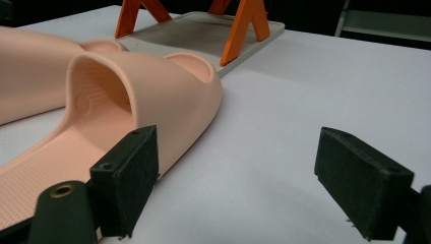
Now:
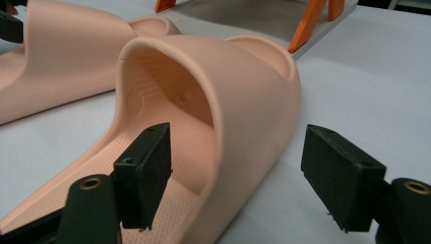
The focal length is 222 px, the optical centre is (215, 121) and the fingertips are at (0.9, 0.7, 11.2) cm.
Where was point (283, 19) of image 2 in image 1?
[222, 41]
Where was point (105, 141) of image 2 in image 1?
[56, 133]
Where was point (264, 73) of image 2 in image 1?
[181, 77]
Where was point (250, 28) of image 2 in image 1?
[193, 49]
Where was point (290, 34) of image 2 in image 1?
[221, 51]
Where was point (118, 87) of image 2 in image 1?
[67, 91]
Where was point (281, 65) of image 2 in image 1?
[202, 73]
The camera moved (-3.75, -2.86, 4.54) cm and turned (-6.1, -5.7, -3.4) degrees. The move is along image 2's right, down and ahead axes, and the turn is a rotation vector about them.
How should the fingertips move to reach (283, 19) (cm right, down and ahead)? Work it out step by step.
Same point in image 1: (222, 41)
Lens distortion: small
With the camera's turn undone = (222, 41) rotated by (6.1, 5.7, 3.4) degrees = (251, 13)
Shift in x = 251 − 283 = -32 px
Pixels from centre = 251 − 215 = 36 px
Depth = (focal length × move right − pixels from centre × move ahead) / shift = (222 × (-3.75) − 36 × 4.54) / (-32) = (-832.5 − 163.44) / (-32) = -995.94 / (-32) = 31.1 cm
Right of the camera = (x − centre x) × depth / focal length = (283 − 215) × 31.1 / 222 = 9.5 cm
Down from the camera = (y − centre y) × depth / focal length = (19 − 121) × 31.1 / 222 = -14.3 cm
From the fingertips = (right, down, depth) − fingertips = (9.5, -14.3, 31.1) − (0.9, 0.7, 11.2) = (8.6, -15.0, 19.9) cm
Between the fingers? no
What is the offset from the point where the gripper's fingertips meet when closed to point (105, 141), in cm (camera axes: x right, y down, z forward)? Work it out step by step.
Same point in image 1: (56, 133)
Lens distortion: small
With the camera's turn undone = (56, 133) rotated by (6.1, 5.7, 3.4) degrees = (87, 101)
Shift in y = 101 − 141 = -40 px
Pixels from centre = 101 − 121 = -20 px
Depth = (focal length × move down − pixels from centre × move ahead) / shift = (222 × (-2.86) − (-20) × 4.54) / (-40) = (-634.92 − (-90.8)) / (-40) = -544.12 / (-40) = 13.6 cm
Right of the camera = (x − centre x) × depth / focal length = (105 − 215) × 13.6 / 222 = -6.7 cm
Down from the camera = (y − centre y) × depth / focal length = (141 − 121) × 13.6 / 222 = 1.2 cm
From the fingertips = (right, down, depth) − fingertips = (-6.7, 1.2, 13.6) − (0.9, 0.7, 11.2) = (-7.6, 0.5, 2.4) cm
Between the fingers? no
